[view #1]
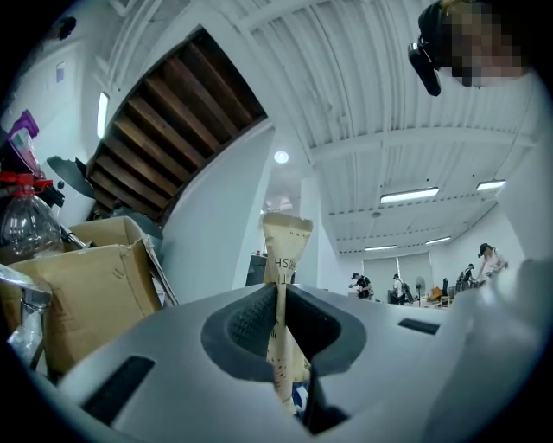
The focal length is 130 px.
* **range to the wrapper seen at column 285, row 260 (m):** 0.10
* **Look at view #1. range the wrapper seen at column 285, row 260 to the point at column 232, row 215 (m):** 0.84
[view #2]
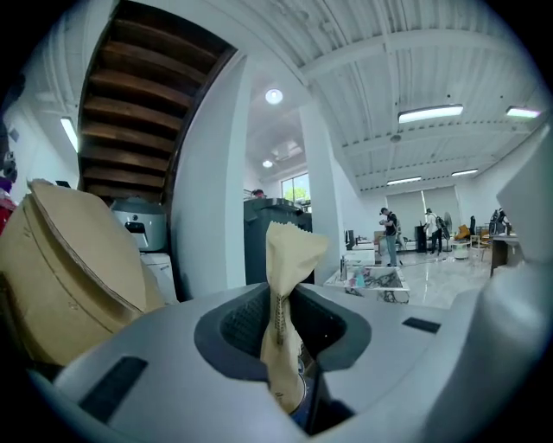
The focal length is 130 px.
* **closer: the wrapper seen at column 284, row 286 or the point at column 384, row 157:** wrapper seen at column 284, row 286
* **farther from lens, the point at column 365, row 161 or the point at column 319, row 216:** point at column 365, row 161
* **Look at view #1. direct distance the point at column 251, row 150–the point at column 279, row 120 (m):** 0.46
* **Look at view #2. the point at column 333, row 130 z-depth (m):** 2.04
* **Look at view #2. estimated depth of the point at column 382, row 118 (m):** 1.55
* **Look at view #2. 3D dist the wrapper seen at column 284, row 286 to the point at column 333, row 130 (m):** 2.77
